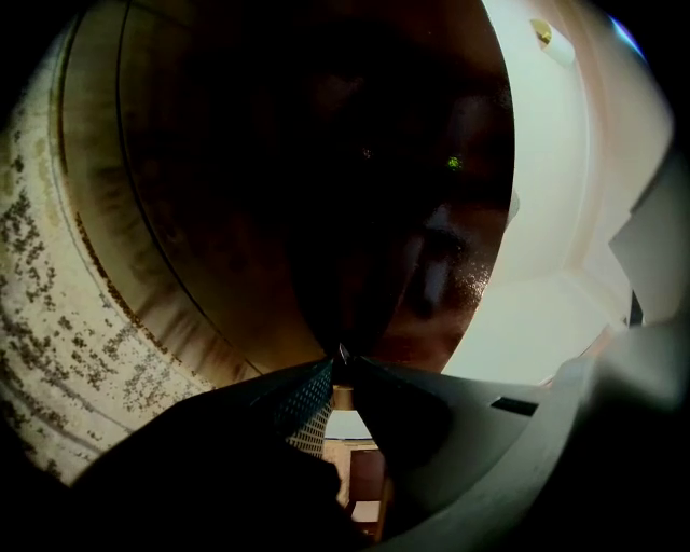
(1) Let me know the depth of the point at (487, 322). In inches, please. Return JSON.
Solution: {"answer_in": 26.3}
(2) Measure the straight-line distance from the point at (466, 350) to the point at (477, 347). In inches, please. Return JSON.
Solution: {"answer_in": 2.5}
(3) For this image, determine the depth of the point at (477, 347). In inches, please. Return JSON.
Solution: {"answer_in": 23.5}
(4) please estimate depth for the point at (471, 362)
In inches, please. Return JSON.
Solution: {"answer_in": 21.8}
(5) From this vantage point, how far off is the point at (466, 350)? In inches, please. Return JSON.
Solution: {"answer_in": 23.8}
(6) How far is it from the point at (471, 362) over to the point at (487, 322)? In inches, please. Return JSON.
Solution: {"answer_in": 10.4}
